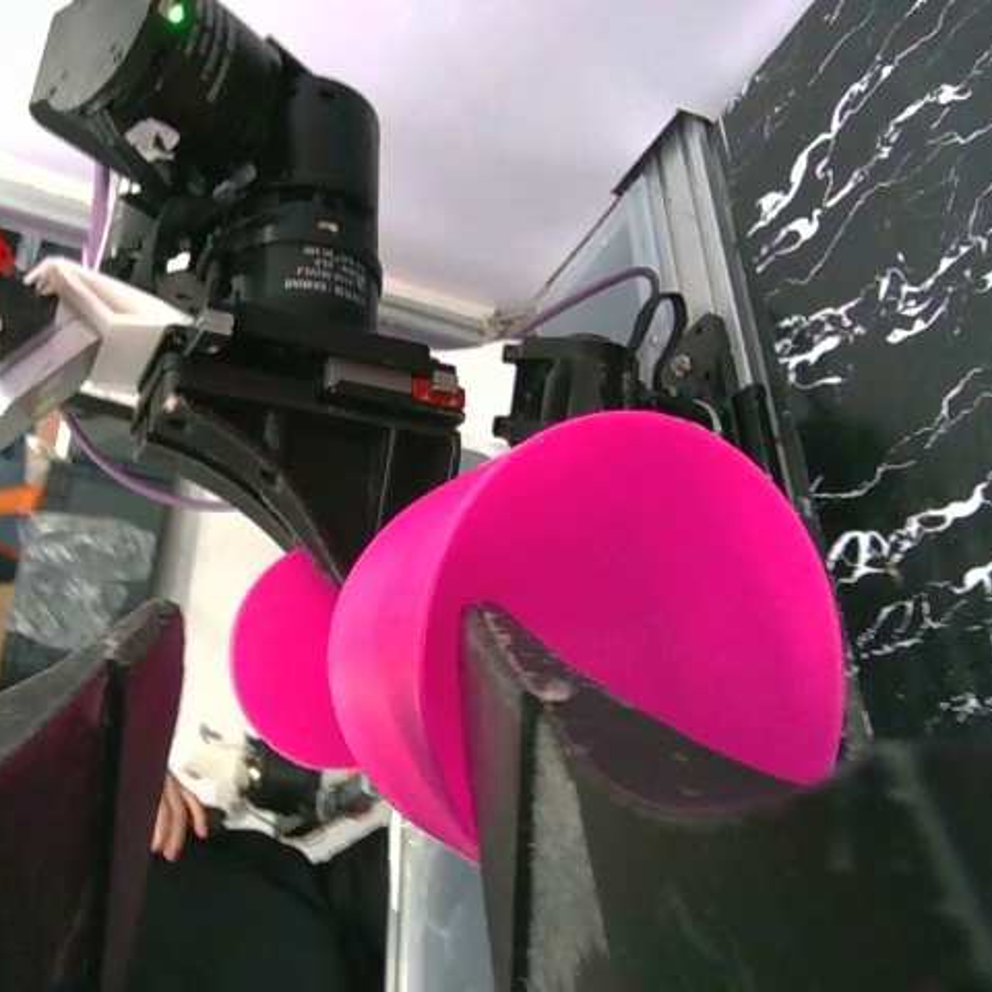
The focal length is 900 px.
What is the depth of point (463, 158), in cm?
75.5
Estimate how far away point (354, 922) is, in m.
1.045
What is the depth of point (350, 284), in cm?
30.1
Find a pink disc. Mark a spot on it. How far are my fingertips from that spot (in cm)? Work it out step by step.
Where the fingertips would meet: at (315, 611), depth ~ 14.9 cm
Pink disc: at (292, 600), depth ~ 29.2 cm
Forward = object depth - fingertip depth = 29.2 - 14.9 = 14.3 cm
Right of the fingertips ~ -1.5 cm
Down from the fingertips ~ 1.3 cm
Straight-line distance = sqrt(forward**2 + right**2 + down**2) = sqrt(14.3**2 + (-1.5)**2 + 1.3**2) = 14.4 cm
